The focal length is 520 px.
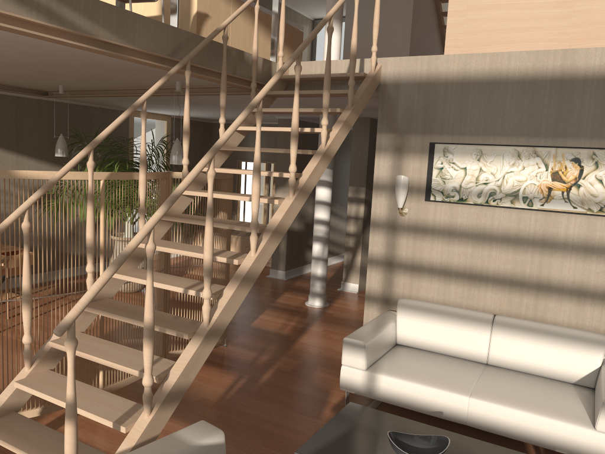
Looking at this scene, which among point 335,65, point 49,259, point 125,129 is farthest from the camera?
point 125,129

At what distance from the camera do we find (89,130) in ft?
24.1

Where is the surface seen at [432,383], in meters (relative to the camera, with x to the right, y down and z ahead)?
(0.86, 1.03, 3.44)

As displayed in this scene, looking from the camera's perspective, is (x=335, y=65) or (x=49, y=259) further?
(x=49, y=259)

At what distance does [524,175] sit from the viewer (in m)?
4.02

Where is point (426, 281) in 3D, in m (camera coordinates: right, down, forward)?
(1.06, 0.46, 4.49)

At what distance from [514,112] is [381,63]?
3.91 ft

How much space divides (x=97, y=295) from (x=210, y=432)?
1401 millimetres

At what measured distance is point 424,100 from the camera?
4363 millimetres

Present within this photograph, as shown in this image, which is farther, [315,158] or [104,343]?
[315,158]

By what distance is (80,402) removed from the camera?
2.68 meters

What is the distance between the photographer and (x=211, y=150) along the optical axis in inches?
107

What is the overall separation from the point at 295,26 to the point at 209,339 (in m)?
5.48

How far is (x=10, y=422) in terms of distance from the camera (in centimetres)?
277

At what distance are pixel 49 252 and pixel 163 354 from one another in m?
3.58

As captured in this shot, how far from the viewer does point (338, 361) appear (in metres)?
4.75

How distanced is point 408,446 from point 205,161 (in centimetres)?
182

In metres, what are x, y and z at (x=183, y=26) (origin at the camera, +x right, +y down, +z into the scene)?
(-1.26, -2.12, 5.54)

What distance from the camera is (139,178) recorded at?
3.54 meters

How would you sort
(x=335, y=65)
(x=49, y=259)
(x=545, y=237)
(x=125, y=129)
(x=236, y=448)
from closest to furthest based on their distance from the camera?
(x=236, y=448) → (x=545, y=237) → (x=335, y=65) → (x=49, y=259) → (x=125, y=129)

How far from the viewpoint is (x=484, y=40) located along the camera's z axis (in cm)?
428

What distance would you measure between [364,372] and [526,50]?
9.16 feet

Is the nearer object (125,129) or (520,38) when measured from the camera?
(520,38)
